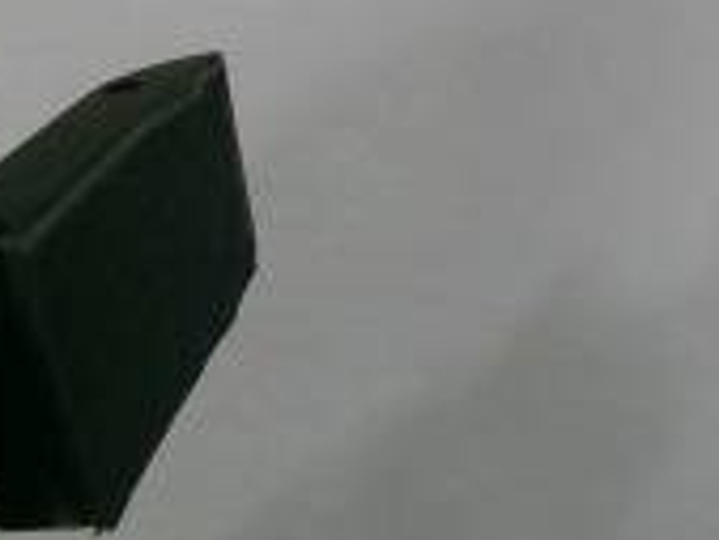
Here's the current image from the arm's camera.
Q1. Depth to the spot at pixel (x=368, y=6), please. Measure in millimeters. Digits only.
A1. 175

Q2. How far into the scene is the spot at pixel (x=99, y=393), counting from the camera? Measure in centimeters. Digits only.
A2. 8.0

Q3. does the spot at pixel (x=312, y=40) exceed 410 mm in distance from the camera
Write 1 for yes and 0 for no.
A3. 0

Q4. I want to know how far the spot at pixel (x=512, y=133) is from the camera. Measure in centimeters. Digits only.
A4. 15.6

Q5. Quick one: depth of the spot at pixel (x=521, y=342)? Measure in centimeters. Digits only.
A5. 14.1

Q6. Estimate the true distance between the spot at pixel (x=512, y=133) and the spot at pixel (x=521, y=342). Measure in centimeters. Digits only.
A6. 3.8

